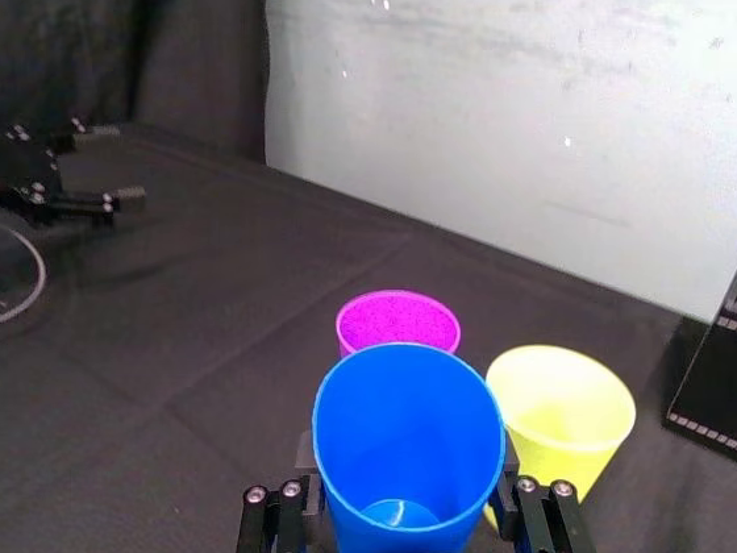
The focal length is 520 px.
**The surface at (69, 465) and the surface at (652, 96): which of them is farther from the lens? Return JSON.**
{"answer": "surface at (652, 96)"}

**The surface at (487, 233) and the surface at (606, 120): which of them is farther from the lens? Return JSON.**
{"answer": "surface at (487, 233)"}

**How far into the scene is the surface at (565, 241), counting from the camera, in inches? Return JSON.**
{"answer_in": 29.3}

**Along the viewing direction, how far away is the surface at (491, 119), in inches? Return JSON.**
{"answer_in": 29.4}

**Measure the straight-line distance from the surface at (69, 465) to the surface at (606, 120). Give it in inches. Return JSON.**
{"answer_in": 26.1}

**Camera-to-surface at (396, 84) range, in inches? Return JSON.**
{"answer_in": 32.6}

